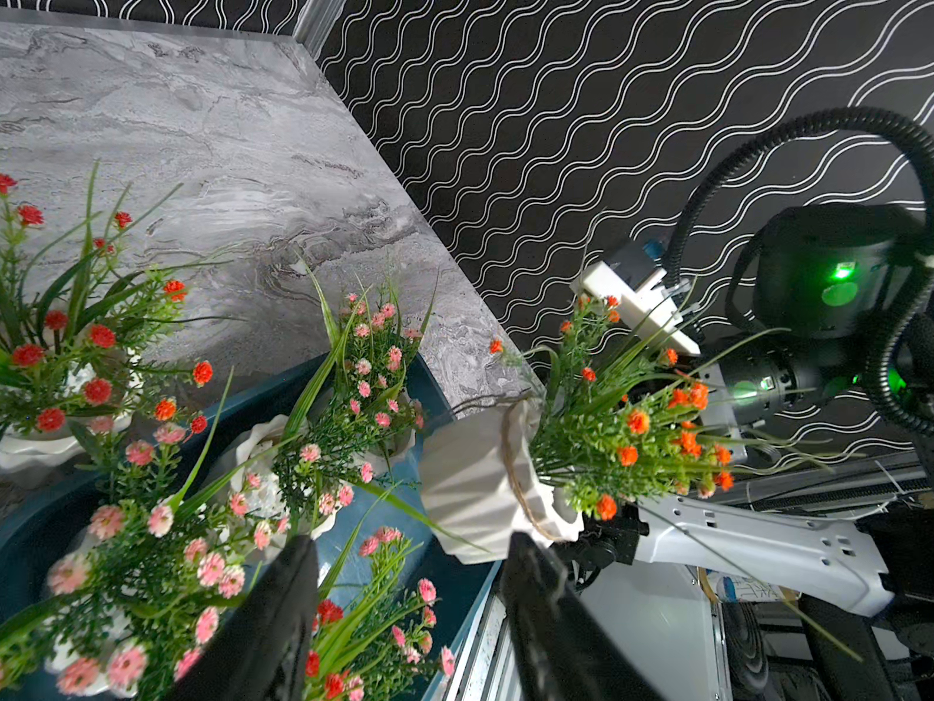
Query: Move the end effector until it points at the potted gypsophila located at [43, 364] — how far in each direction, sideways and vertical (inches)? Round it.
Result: left: 6in; up: 0in
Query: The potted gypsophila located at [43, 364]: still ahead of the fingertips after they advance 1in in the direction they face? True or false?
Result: true
